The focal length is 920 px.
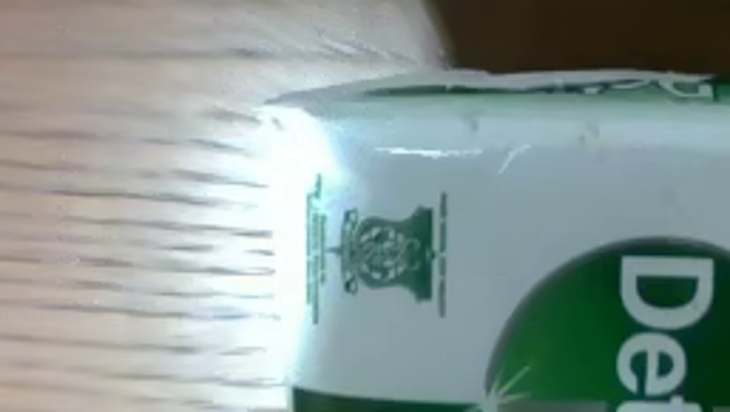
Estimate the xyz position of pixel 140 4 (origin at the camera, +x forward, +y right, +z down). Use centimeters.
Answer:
(11.9, -2.5, -2.3)

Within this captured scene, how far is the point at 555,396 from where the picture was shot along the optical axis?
6.6cm

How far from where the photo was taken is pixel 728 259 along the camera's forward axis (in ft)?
0.203

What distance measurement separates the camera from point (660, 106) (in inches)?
2.53

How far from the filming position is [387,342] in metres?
0.070

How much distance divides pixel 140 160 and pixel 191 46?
18 millimetres

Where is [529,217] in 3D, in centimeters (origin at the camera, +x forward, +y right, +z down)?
(6.5, 1.2, 0.1)

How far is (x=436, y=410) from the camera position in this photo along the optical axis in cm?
6.9

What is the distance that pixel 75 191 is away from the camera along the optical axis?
0.134 m

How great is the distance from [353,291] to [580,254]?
0.018m

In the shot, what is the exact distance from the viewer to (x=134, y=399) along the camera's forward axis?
0.148 meters

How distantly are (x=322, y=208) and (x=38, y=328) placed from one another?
8.8cm

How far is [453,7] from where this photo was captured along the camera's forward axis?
4.25 inches

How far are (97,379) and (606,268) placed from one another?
103 mm

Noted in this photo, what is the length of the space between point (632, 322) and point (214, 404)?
0.093 meters

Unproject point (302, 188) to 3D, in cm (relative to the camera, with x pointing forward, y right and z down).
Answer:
(7.3, -0.4, -0.1)

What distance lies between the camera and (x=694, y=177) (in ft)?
0.203
